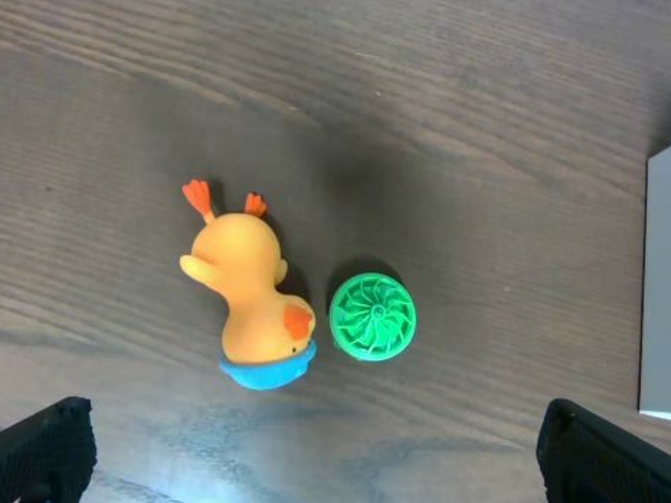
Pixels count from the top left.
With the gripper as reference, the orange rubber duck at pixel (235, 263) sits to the left.
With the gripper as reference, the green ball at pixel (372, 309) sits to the right.
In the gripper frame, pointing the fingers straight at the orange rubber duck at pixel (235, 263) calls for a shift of 4.0 cm to the left and 4.3 cm down.
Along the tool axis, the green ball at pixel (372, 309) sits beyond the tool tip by 15.9 cm.
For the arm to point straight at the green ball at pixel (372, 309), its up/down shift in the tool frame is 7.2 cm down.
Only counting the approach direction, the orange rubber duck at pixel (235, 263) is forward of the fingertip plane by 15.8 cm.
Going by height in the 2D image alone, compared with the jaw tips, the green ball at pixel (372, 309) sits higher.
